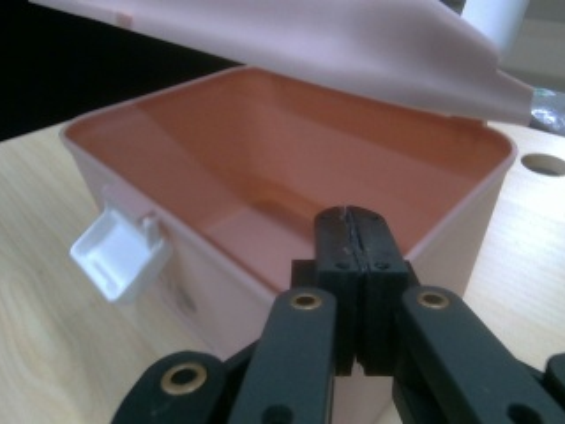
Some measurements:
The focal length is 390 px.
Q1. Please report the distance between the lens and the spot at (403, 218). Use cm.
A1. 28.3 centimetres

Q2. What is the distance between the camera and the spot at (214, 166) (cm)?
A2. 31.8 centimetres

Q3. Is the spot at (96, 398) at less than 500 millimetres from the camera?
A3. Yes

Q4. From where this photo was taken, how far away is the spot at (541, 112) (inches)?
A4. 70.2 inches

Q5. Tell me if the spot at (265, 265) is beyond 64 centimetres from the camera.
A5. No

